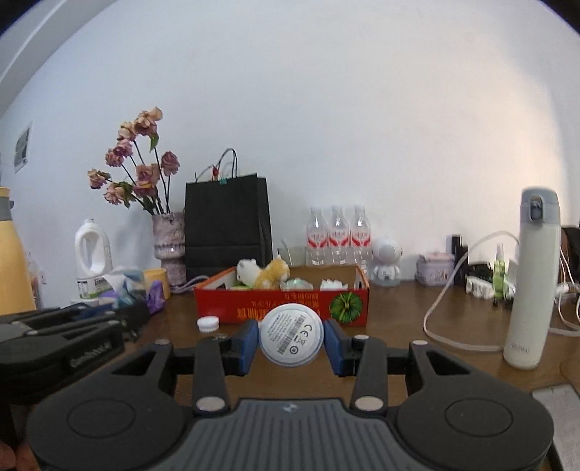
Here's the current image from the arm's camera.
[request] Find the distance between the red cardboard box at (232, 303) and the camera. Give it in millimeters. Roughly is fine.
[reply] 495 mm
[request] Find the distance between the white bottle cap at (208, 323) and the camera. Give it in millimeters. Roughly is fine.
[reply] 477 mm
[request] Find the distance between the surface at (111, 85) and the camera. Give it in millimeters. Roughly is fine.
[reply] 908 mm
